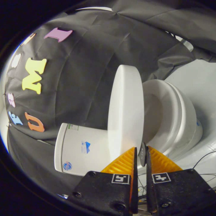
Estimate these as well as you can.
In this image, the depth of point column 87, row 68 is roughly 33.3 inches.
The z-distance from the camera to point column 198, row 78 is 16.7 inches.
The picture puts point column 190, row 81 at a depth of 19.6 inches.
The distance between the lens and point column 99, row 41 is 27.1 inches.
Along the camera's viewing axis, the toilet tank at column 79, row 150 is 18.4 inches out.
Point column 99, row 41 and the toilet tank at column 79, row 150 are 37.9 inches apart.
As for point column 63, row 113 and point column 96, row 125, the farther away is point column 96, row 125.
